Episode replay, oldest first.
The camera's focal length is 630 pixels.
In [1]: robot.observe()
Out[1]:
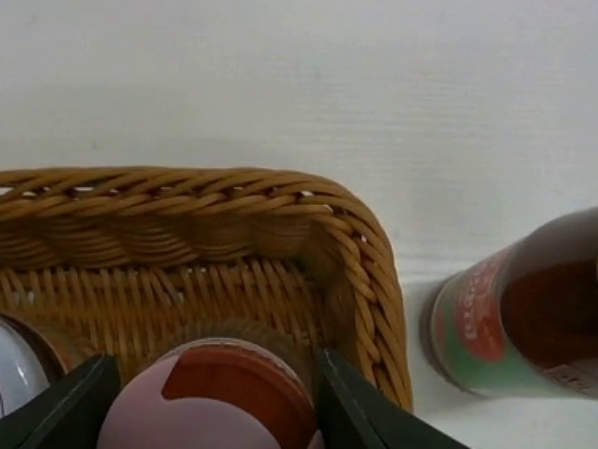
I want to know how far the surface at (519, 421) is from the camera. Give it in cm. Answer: about 25.8 centimetres
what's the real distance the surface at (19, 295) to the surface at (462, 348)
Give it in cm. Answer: about 17.3 centimetres
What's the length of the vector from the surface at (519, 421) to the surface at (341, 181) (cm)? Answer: about 12.4 centimetres
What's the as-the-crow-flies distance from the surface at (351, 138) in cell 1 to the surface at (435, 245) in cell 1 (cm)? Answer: about 5.9 centimetres
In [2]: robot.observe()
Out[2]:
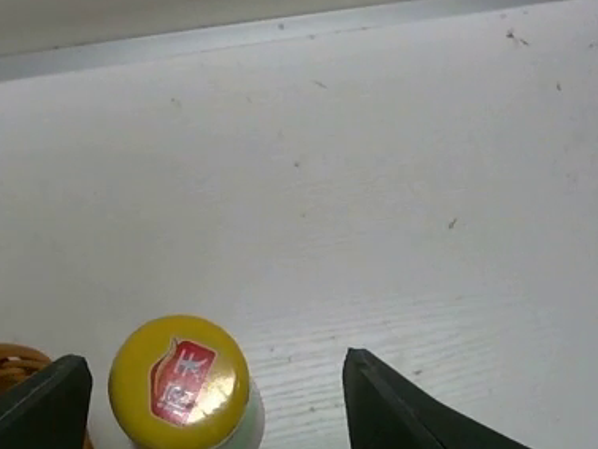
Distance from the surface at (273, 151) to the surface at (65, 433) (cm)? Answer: about 27.4 centimetres
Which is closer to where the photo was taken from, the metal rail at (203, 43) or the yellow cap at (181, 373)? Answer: the yellow cap
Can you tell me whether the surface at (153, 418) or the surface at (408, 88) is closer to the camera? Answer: the surface at (153, 418)
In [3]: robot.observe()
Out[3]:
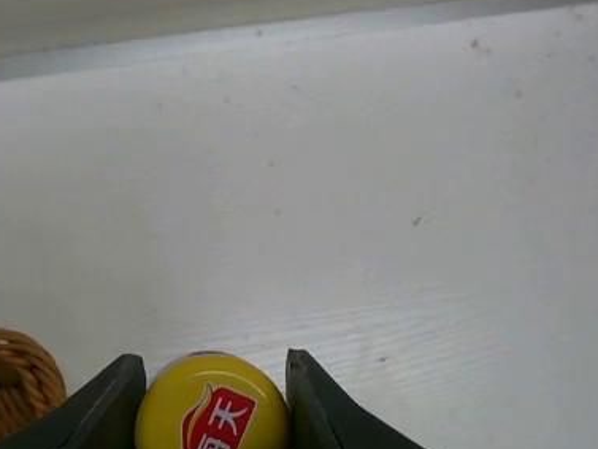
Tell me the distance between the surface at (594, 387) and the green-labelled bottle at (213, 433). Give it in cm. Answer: about 32.2 centimetres
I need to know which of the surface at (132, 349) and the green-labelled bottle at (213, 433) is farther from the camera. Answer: the surface at (132, 349)
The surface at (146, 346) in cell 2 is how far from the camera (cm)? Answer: about 14.2 centimetres
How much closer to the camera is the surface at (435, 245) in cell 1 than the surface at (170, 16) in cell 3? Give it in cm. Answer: 15.8 centimetres
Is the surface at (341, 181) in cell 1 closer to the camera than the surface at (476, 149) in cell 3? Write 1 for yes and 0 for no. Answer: 1
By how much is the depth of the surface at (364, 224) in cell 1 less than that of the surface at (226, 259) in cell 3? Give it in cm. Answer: 16.2 centimetres
